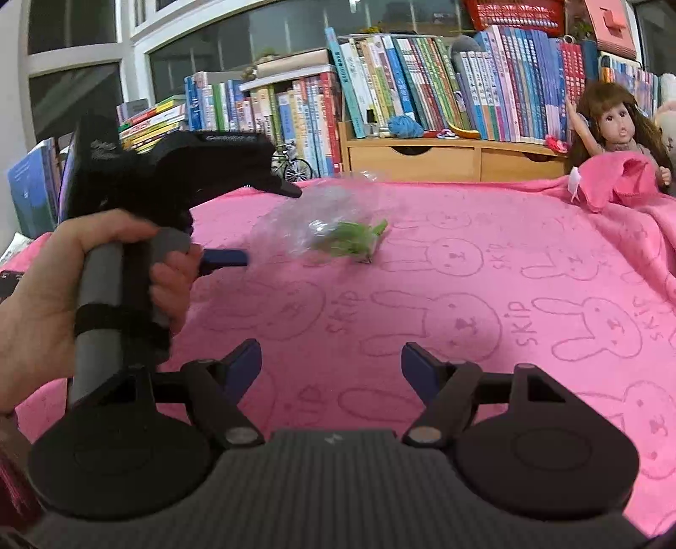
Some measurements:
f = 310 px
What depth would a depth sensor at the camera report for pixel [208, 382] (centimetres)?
Its depth is about 8 cm.
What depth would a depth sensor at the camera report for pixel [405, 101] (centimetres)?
Its depth is about 54 cm.
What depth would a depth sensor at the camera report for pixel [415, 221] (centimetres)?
Its depth is about 38 cm.
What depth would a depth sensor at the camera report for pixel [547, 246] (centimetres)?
Its depth is about 29 cm.
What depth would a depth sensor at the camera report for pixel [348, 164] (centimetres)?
Its depth is about 57 cm.
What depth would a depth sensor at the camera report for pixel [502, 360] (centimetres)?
Its depth is about 18 cm.
